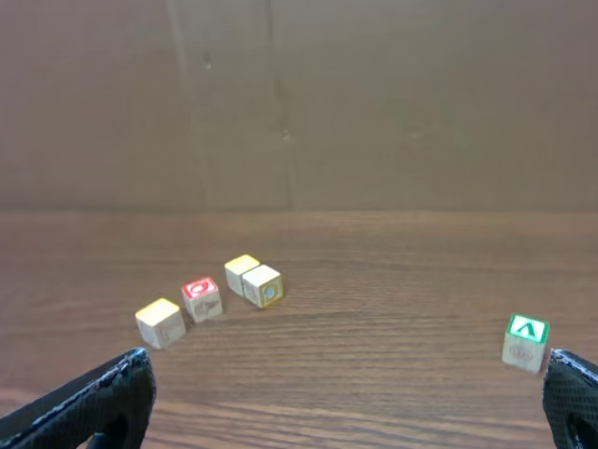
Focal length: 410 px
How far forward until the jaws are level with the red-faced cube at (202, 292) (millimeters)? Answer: About 264 mm along the axis.
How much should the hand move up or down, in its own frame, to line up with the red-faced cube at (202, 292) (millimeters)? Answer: In the end effector's frame, the vertical correction needed to align with the red-faced cube at (202, 292) is 159 mm down.
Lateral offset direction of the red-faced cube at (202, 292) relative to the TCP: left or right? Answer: Left for the red-faced cube at (202, 292).
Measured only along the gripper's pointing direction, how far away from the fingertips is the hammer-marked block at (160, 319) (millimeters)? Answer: Still 225 mm.
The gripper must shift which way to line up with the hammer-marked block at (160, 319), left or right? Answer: Left for the hammer-marked block at (160, 319).
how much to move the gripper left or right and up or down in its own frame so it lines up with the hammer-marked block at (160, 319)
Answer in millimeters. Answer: Shift 172 mm to the left and 162 mm down.
